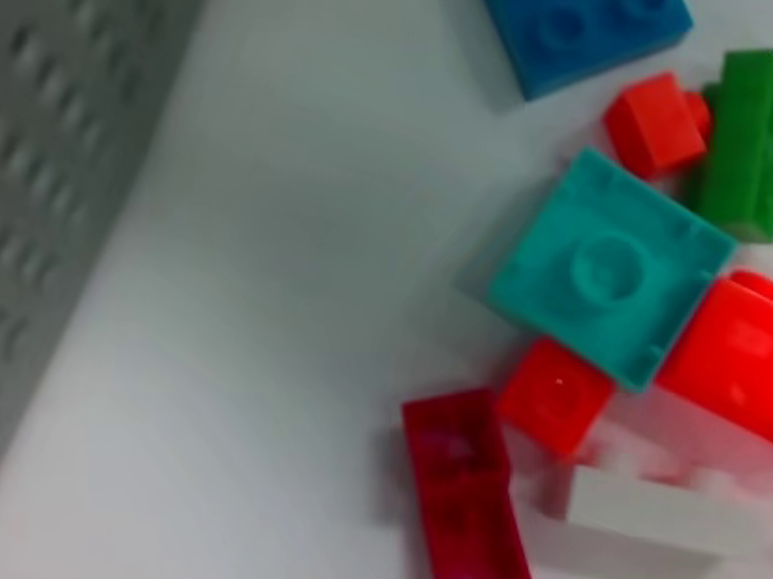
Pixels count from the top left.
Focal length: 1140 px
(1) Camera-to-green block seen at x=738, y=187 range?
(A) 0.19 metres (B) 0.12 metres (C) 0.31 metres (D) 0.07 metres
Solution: (A) 0.19 metres
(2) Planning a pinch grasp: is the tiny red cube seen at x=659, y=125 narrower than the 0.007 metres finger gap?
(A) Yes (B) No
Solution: (B) No
